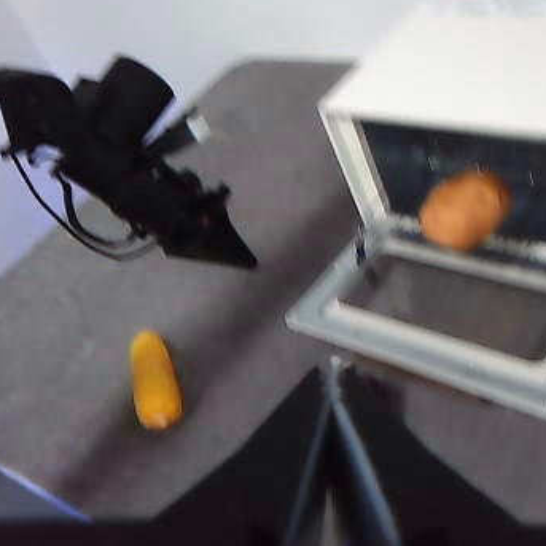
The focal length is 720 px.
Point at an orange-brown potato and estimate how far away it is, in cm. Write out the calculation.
Location: (464, 210)
Endpoints: (428, 238), (501, 179)
Size in the image = sqrt((501 - 428)^2 + (238 - 179)^2) = 94 px
True size ≈ 8.4 cm
Depth = focal length * true size / size in the image = 720 * 8.4 / 94 = 64.3 cm
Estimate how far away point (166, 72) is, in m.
1.437
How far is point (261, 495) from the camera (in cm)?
8.4
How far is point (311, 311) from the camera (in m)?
0.720
